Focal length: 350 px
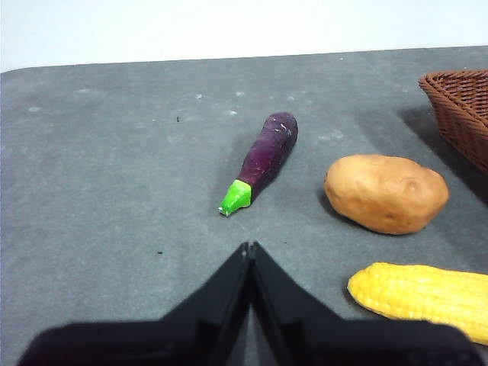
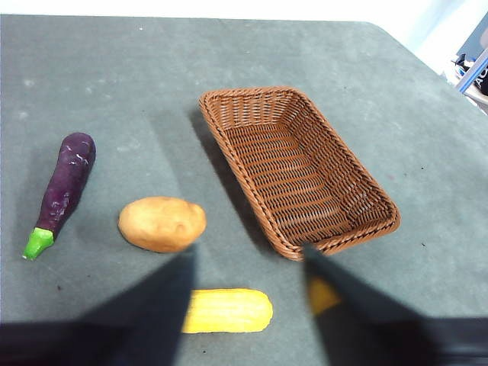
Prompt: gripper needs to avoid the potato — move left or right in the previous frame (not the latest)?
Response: left

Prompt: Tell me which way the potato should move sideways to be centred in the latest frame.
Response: right

